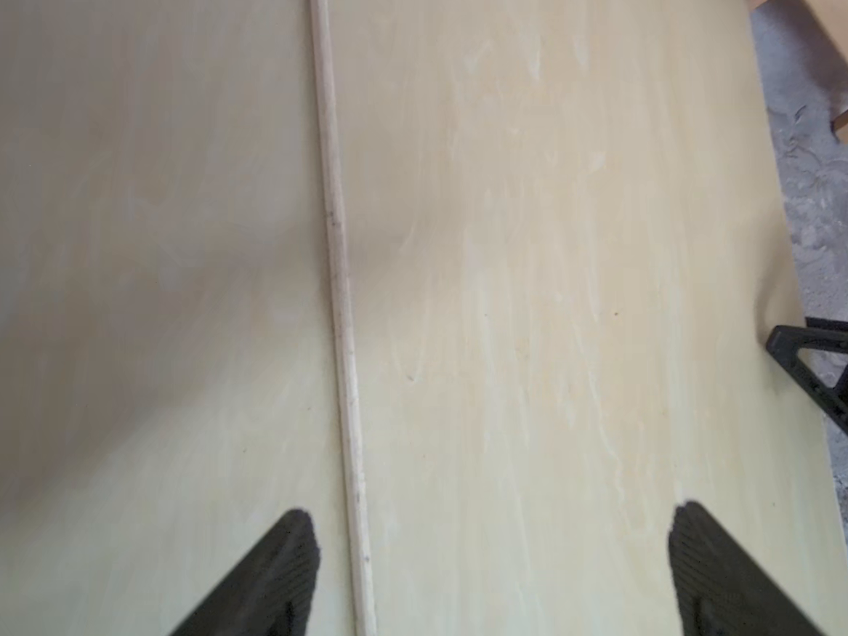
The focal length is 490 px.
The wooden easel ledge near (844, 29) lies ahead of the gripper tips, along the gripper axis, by 28.7 cm.
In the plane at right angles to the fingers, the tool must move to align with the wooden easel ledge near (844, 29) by 23.1 cm right and 6.3 cm up.
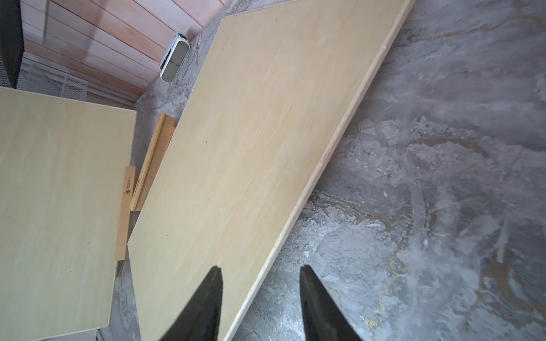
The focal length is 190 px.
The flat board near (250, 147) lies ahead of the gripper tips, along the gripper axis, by 12.5 cm.
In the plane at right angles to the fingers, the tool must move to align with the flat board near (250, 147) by 1.3 cm left and 1.7 cm up.
